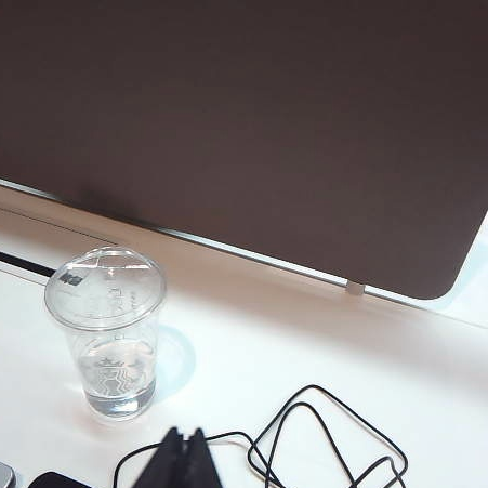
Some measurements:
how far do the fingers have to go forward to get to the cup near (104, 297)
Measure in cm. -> 24.9
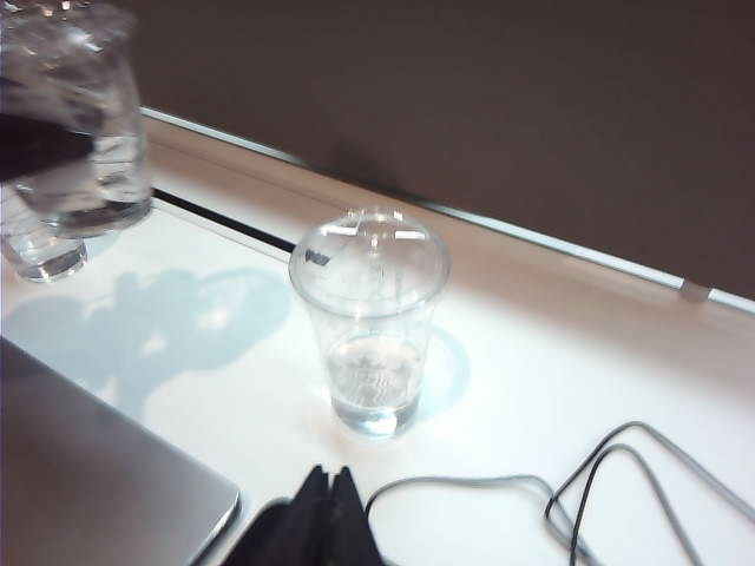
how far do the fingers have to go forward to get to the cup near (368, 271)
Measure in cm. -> 20.2
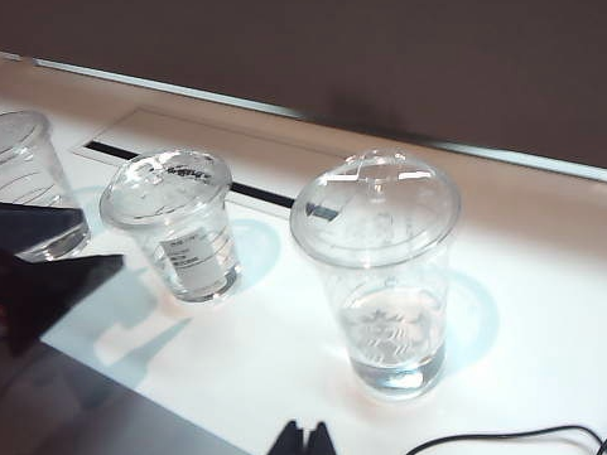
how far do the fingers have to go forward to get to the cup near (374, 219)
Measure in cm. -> 20.0
